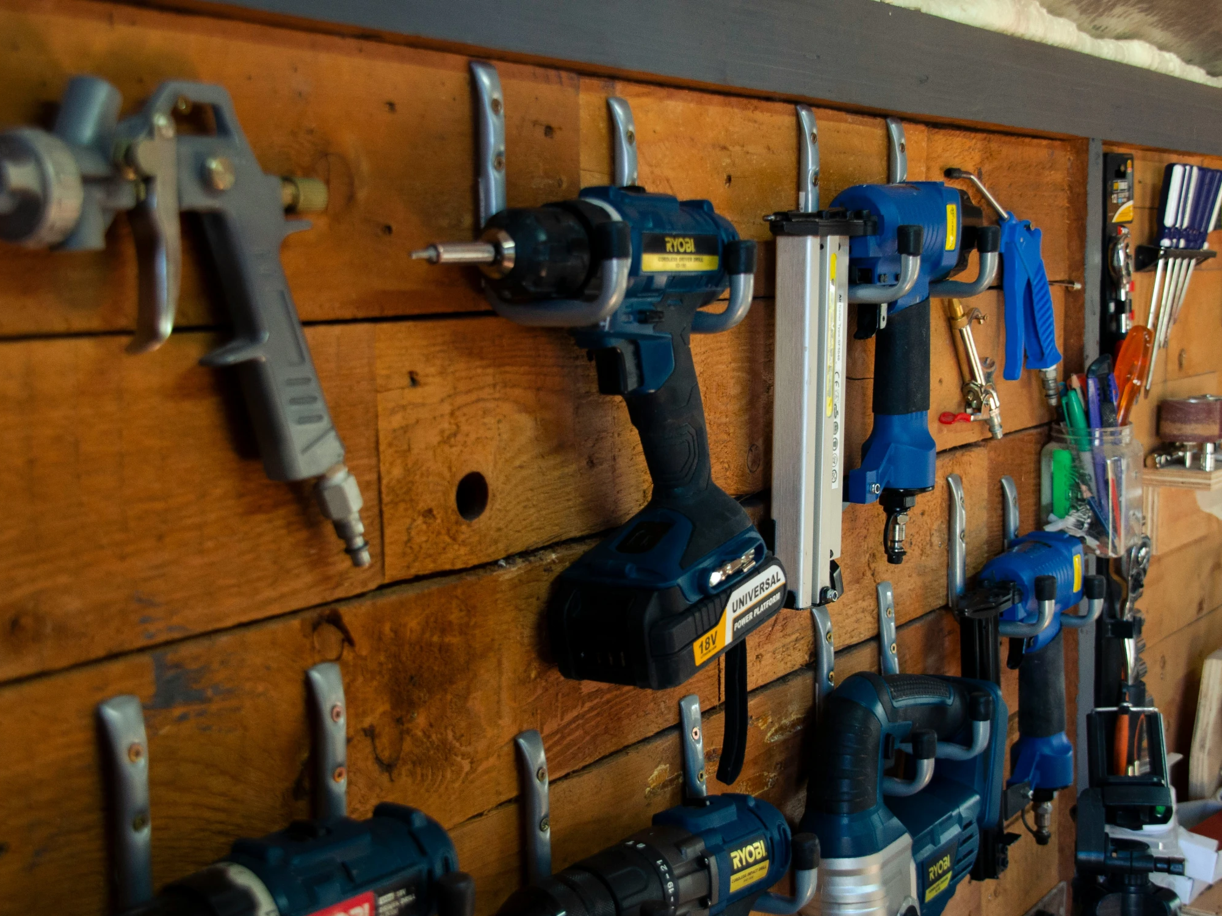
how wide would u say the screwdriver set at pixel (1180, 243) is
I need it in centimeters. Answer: 7.3 cm.
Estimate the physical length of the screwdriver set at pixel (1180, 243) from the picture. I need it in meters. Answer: 0.223 m.
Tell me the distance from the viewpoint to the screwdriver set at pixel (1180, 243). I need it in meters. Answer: 1.758 m.
